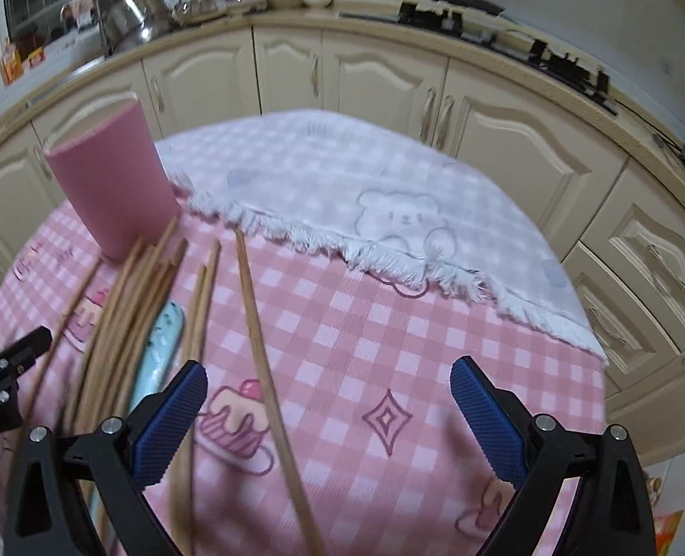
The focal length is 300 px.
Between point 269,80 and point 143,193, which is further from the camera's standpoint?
point 269,80

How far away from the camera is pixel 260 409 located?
0.465 feet

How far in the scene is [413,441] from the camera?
134mm

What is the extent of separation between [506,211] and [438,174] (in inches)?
2.81

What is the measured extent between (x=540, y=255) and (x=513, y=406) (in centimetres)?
17.8

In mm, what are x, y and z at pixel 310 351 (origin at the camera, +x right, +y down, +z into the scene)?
(-17, 40, 163)

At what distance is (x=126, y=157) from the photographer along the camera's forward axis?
0.15m

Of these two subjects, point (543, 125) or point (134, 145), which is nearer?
point (134, 145)

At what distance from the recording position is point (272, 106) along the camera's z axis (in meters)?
1.03

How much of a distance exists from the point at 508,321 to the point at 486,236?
0.07 metres

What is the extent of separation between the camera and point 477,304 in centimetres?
18.3

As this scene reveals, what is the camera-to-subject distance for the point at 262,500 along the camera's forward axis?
0.11 metres

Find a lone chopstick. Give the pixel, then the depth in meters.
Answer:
(256, 337), 0.164 meters

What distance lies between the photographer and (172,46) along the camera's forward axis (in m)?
0.67

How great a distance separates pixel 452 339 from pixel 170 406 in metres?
0.15

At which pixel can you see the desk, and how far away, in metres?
[376,327], 0.173 metres

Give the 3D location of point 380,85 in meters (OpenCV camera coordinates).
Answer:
(0.099, -0.482, 0.647)

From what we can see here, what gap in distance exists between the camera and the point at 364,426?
0.14m

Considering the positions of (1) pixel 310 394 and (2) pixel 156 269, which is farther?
(2) pixel 156 269
